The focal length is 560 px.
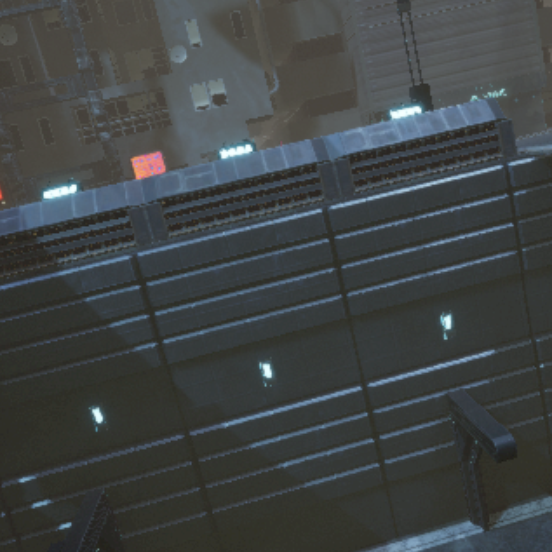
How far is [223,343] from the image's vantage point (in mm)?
17669

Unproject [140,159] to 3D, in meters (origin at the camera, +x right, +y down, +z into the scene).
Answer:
(-6.84, -5.98, 28.71)

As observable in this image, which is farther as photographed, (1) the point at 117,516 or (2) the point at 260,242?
(1) the point at 117,516

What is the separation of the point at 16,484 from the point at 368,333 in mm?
12069

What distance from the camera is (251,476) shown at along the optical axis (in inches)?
729

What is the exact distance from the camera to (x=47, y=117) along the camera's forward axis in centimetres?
2804

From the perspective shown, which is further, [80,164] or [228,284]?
[80,164]

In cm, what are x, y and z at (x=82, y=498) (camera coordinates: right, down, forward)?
(-611, 709, 1821)

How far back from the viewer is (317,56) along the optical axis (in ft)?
99.6

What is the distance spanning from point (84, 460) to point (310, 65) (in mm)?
22394

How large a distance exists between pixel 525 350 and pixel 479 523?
6202mm

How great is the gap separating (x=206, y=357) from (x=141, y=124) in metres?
15.4

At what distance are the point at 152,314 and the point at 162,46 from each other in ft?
67.2

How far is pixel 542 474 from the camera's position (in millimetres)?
19599

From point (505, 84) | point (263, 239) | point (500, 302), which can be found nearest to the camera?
point (263, 239)

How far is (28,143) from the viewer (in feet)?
92.5

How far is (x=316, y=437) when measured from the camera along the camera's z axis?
727 inches

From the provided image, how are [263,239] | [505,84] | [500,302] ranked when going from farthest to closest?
[505,84] → [500,302] → [263,239]

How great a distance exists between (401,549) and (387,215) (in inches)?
450

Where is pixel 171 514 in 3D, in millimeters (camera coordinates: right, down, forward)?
(-3362, 7781, 18533)

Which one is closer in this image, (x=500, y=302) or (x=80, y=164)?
(x=500, y=302)

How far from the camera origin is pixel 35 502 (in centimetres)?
1827

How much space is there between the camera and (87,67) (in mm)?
25717
